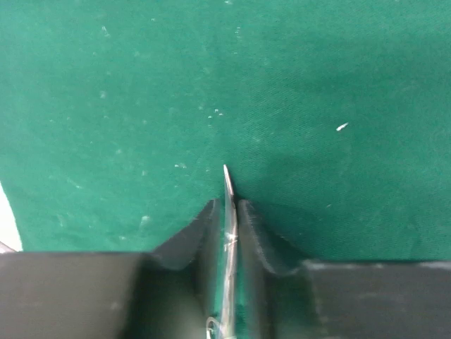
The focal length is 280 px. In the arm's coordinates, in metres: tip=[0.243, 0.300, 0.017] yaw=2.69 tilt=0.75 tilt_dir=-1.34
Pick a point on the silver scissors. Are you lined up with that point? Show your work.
Silver scissors: pixel (227, 212)
Spot straight below the gripper: (228, 207)
Offset right in the image ≈ -0.001 m
Offset up in the image ≈ -0.003 m
Image right, in the arm's axes = (cos(yaw), sin(yaw)) = (cos(2.69), sin(2.69)) = (-0.900, 0.436)
Image up, in the arm's axes = (-sin(yaw), cos(yaw)) = (-0.436, -0.900)
Move = offset right × image right + offset up × image up = -0.001 × (-0.900, 0.436) + (-0.003) × (-0.436, -0.900) = (0.002, 0.002) m
New position = tip + move = (0.243, 0.300) + (0.002, 0.002) = (0.245, 0.302) m
Distance to move = √(0.002² + 0.002²) = 0.003 m
Lined up (within 0.02 m)? 0.003 < 0.02, so yes
